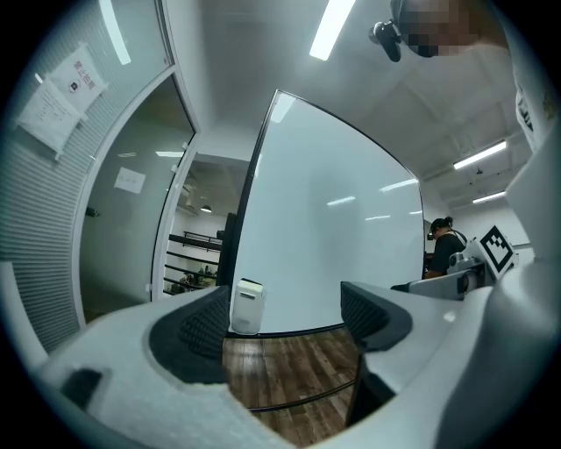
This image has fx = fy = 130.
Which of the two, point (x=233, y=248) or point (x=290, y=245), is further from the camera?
point (x=290, y=245)
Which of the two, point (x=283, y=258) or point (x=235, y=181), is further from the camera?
point (x=235, y=181)
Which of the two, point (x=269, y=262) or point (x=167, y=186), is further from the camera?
point (x=167, y=186)
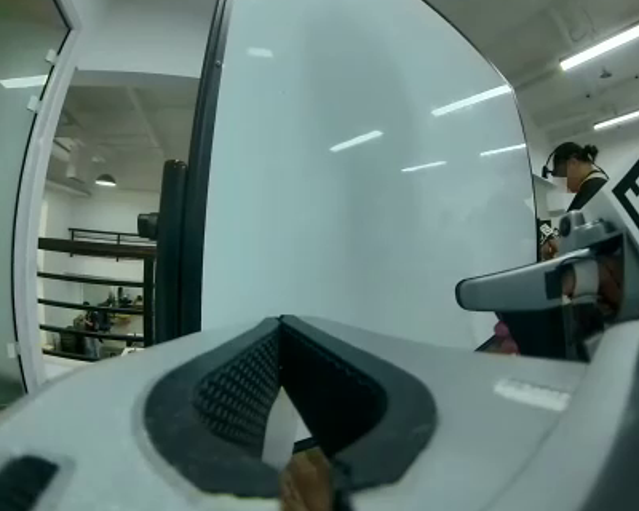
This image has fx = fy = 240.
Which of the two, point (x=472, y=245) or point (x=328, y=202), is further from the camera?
point (x=472, y=245)
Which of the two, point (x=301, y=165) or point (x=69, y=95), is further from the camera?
point (x=69, y=95)
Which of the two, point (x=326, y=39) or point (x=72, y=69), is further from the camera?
point (x=72, y=69)
